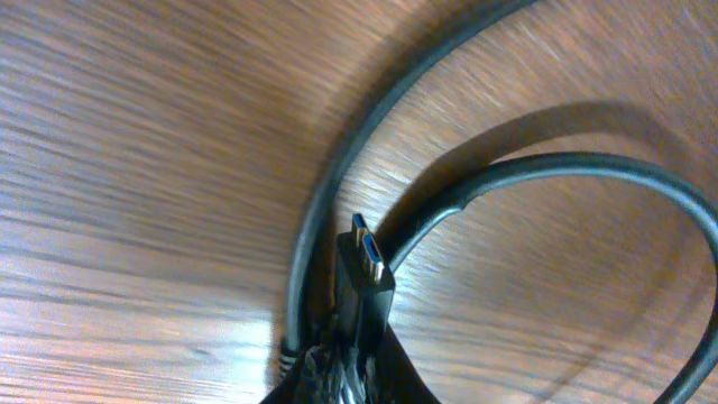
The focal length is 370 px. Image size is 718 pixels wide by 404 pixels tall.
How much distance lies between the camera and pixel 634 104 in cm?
8.8

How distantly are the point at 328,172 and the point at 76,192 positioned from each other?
4.6cm

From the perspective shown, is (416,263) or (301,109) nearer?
(301,109)

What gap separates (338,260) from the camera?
77 mm

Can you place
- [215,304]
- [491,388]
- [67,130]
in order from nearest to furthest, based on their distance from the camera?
1. [67,130]
2. [215,304]
3. [491,388]

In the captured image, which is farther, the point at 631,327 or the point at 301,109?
the point at 631,327

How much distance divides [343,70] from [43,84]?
4.9cm

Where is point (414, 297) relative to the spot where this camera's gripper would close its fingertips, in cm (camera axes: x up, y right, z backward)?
(0.8, 1.6, -0.2)

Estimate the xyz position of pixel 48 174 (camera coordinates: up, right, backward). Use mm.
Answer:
(5, -54, -63)

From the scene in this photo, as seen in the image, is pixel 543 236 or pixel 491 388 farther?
pixel 491 388

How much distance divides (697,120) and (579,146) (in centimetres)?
3.6

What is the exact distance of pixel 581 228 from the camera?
10.2cm

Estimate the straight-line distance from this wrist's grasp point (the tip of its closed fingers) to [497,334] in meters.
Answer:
0.049

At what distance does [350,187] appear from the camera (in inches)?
3.08

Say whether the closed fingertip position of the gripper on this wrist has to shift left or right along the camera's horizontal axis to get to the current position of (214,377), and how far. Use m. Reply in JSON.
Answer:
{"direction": "left", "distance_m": 0.036}

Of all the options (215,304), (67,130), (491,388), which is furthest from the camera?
(491,388)

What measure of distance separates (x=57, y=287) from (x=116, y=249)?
14mm

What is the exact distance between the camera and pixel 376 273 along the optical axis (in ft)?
0.229

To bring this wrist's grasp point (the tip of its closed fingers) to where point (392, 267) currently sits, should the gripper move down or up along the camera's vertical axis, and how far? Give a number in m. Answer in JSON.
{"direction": "up", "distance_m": 0.018}

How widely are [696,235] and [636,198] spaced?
36 mm

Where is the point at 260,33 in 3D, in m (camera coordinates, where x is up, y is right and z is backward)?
(0.029, -0.017, -0.062)

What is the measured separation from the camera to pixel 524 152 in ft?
0.281

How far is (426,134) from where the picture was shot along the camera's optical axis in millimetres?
78

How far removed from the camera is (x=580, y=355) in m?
0.131

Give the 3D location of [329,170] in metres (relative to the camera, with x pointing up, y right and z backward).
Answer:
(0.007, -0.006, -0.076)

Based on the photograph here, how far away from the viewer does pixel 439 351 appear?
0.361ft

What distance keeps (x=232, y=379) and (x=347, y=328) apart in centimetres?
4.3
